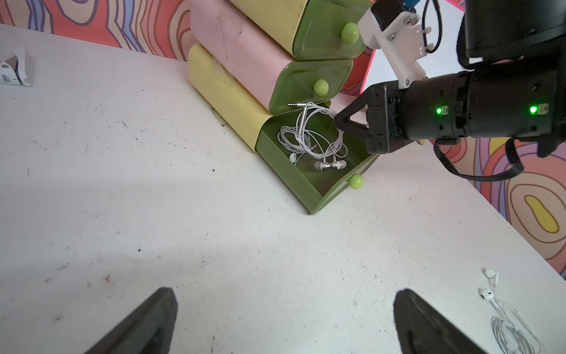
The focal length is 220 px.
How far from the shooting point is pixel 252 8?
0.255m

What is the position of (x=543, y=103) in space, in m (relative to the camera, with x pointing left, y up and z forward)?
(-0.188, 0.050, 0.150)

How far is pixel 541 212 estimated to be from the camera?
0.528 meters

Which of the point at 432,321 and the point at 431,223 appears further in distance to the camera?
the point at 431,223

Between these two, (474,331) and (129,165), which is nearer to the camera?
(129,165)

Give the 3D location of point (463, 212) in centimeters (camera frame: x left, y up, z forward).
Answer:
(-41.1, -7.6, 48.1)

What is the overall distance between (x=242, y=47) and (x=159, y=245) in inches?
9.40

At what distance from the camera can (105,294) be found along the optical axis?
0.188 metres

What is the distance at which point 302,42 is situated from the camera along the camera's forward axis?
238 millimetres

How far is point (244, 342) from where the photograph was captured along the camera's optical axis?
19.8 cm

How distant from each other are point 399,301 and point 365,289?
21.0cm

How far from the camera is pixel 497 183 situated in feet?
1.971

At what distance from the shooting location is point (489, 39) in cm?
15.7

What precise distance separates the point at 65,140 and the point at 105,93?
103mm

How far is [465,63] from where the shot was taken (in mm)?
191

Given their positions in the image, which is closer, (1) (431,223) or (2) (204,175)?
(2) (204,175)

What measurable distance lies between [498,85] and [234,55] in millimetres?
282

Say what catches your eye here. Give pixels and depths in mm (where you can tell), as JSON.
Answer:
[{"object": "screwed white bracket", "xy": [399, 42], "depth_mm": 228}, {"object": "looping black cable", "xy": [477, 176]}]
